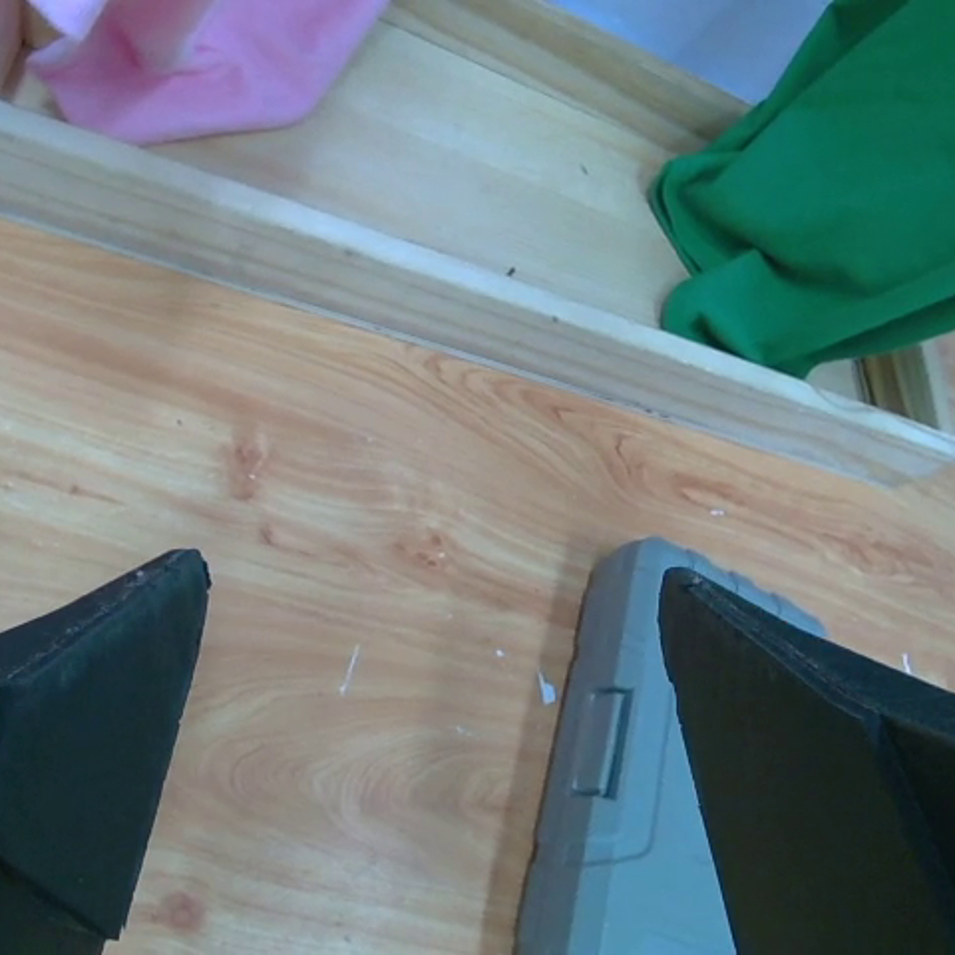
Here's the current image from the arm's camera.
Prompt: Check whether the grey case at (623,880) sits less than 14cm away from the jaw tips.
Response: No

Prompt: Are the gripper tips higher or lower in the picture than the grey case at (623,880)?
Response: Higher

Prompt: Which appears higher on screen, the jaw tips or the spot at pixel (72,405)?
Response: The spot at pixel (72,405)

